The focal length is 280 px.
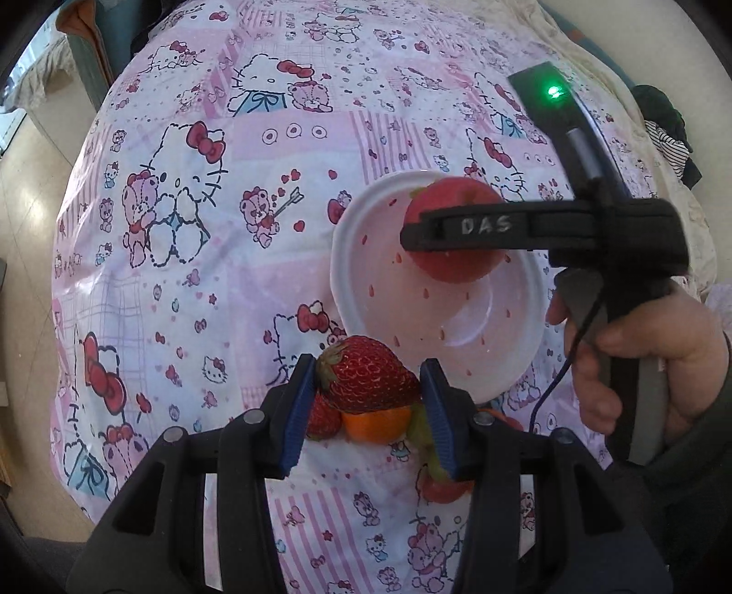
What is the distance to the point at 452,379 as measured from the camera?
0.660ft

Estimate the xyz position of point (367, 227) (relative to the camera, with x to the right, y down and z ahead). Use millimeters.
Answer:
(0, -51, 218)

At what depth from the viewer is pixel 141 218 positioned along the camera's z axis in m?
0.160

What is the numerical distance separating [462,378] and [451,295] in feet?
0.235

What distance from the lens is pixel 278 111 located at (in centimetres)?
21.9

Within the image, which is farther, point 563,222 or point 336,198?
point 336,198

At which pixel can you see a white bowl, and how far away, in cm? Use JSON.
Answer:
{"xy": [361, 293], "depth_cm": 20.7}

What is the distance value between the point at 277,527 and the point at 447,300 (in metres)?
0.218

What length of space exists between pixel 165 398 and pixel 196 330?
54 mm

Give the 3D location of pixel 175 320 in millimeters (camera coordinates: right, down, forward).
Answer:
(-127, 19, 156)

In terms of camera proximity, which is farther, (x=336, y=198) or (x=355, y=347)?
(x=336, y=198)

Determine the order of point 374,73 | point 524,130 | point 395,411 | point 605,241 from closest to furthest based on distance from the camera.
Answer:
1. point 605,241
2. point 395,411
3. point 374,73
4. point 524,130

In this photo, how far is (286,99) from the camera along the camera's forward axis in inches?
8.89

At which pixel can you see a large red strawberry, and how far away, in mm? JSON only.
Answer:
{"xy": [366, 371], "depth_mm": 105}

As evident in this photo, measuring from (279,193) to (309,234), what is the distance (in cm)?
4.4

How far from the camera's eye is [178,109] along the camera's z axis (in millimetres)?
178

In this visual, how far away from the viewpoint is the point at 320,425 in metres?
0.155

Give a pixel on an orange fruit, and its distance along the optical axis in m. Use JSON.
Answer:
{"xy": [377, 422], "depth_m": 0.157}

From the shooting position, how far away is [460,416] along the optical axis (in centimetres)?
8.0

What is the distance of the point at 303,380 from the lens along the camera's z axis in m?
0.098

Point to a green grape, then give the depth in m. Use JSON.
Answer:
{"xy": [419, 424], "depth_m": 0.163}
